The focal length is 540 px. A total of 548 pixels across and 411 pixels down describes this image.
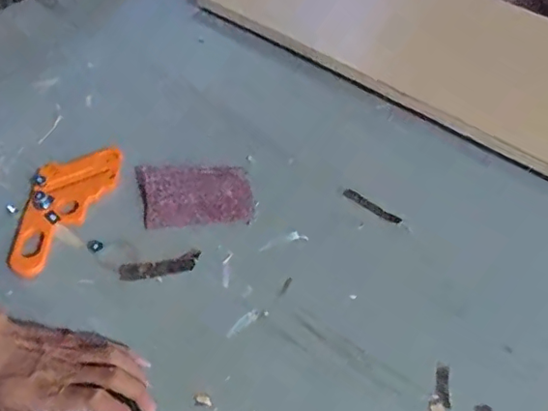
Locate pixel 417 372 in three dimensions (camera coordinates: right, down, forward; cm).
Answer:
(13.2, 15.5, 51.1)

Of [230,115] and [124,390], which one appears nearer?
[124,390]

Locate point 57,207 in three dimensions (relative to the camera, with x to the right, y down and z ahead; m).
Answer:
(-0.244, 0.002, 0.599)

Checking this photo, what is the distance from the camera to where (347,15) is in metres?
1.076

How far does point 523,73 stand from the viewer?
888mm

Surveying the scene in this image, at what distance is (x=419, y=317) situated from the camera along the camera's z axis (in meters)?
0.547

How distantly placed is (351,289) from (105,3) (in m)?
0.924

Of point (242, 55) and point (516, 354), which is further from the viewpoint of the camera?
point (242, 55)

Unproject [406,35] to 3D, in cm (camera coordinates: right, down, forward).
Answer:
(23.9, -30.8, 99.9)

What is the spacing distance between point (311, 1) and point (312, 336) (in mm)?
808

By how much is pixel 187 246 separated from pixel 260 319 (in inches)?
4.51

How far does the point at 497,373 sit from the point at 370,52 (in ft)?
2.356

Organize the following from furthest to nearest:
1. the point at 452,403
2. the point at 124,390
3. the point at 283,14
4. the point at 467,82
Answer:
the point at 283,14
the point at 467,82
the point at 452,403
the point at 124,390

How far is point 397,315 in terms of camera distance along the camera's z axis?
0.550 m

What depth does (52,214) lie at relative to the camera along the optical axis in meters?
0.590

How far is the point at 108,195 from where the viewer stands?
0.622m

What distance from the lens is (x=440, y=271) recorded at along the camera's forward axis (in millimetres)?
584

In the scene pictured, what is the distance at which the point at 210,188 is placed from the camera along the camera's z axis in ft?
2.047

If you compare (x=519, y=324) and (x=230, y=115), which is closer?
(x=519, y=324)

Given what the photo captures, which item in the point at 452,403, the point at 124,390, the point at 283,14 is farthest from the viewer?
the point at 283,14

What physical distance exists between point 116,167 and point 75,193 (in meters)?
0.057

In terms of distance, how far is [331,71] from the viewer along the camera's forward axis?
0.784 metres

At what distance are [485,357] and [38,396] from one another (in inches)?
15.81
